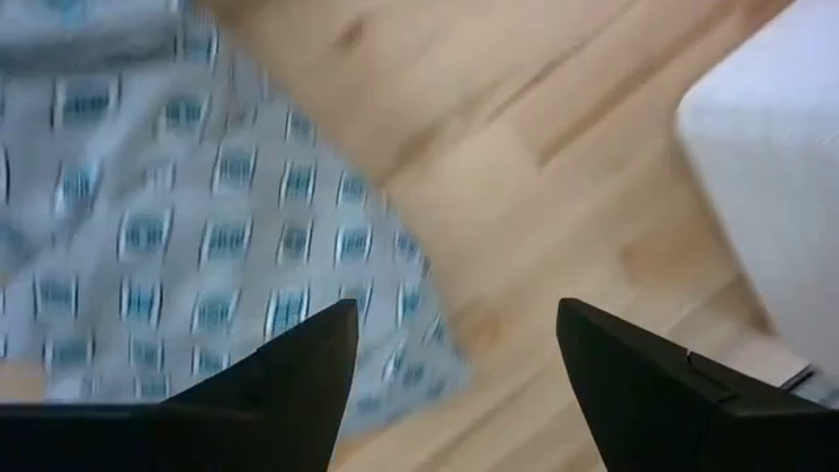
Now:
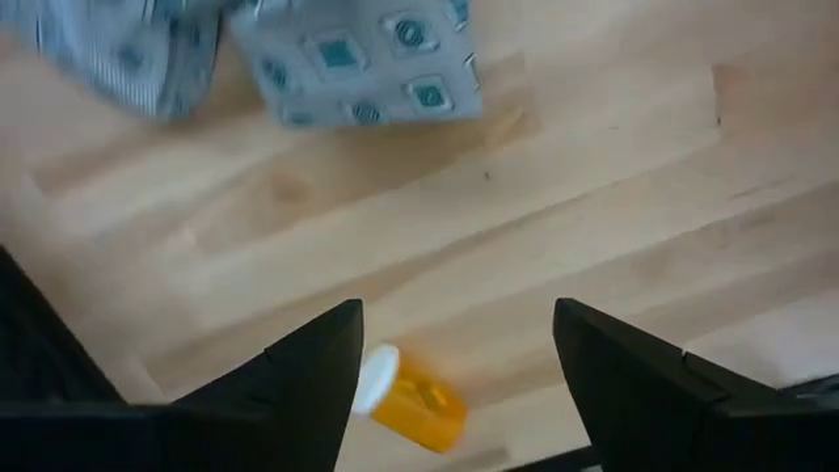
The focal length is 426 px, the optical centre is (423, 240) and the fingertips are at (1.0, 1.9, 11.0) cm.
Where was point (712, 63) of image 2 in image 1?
[614, 250]
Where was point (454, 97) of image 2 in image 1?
[439, 375]
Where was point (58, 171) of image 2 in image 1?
out of view
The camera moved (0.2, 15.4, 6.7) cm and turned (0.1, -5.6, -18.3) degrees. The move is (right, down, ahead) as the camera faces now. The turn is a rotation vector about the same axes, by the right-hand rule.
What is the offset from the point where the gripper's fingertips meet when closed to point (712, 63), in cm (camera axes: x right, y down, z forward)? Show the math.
In image 1: (614, 250)
Lens distortion: small
With the camera's turn undone = (614, 250) rotated by (-0.1, 5.6, 18.3) degrees = (652, 320)
Parallax in y = 320 - 63 = 257 px
Pixels from centre = 320 - 240 = 80 px
Depth = (focal length · move down - pixels from centre · move ahead) / parallax = (426 · 15.4 - 80 · 6.7) / 257 = (6560.4 - 536) / 257 = 6024.4 / 257 = 23.4 cm
Right of the camera ≈ 16.1 cm
Down from the camera ≈ -9.8 cm
Offset = (right, down, depth) - fingertips = (16.1, -9.8, 23.4) - (1.0, 1.9, 11.0) = (15.1, -11.7, 12.4) cm
If I closed now, would that point be between the fingertips? no
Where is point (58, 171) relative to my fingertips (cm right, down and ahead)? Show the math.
In image 1: out of view, so can't triangulate
Depth by eye ≈ 24.6 cm
Right of the camera ≈ -21.4 cm
Down from the camera ≈ -4.0 cm
Offset = (right, down, depth) - fingertips = (-21.4, -4.0, 24.6) - (1.0, 1.9, 11.0) = (-22.4, -5.9, 13.6) cm
If I closed now, would that point be between the fingertips? no
